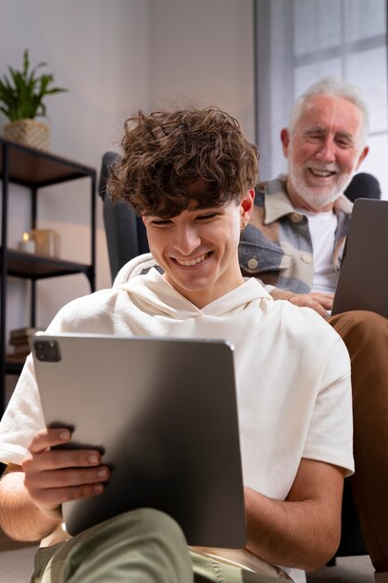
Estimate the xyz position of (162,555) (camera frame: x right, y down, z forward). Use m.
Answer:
(-0.03, 0.22, 0.68)

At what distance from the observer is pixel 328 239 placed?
2051 millimetres

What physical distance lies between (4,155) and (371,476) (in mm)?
2406

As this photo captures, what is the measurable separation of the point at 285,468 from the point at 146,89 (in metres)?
3.58

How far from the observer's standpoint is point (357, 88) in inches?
86.4

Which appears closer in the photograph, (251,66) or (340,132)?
(340,132)

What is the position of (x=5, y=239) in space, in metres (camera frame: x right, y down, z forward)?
(-0.75, -0.20, 3.18)

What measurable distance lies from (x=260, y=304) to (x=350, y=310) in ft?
1.26

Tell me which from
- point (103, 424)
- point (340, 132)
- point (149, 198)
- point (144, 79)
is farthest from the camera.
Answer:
point (144, 79)

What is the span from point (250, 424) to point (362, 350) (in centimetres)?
36

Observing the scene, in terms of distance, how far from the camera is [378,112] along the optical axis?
351cm

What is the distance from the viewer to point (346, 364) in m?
1.02

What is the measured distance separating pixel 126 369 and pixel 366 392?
611mm

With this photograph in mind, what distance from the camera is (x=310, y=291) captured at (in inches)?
74.5

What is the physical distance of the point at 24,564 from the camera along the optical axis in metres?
1.95

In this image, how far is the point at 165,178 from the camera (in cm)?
101

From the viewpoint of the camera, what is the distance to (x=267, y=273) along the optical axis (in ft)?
6.19

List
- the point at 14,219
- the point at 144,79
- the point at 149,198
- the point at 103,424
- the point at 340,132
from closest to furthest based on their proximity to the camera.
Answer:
the point at 103,424 < the point at 149,198 < the point at 340,132 < the point at 14,219 < the point at 144,79

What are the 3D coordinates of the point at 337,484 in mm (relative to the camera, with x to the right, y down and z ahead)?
(168, 226, 944)

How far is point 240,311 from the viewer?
105 centimetres

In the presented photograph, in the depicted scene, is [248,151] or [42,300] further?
[42,300]

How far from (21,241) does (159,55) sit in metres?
1.45
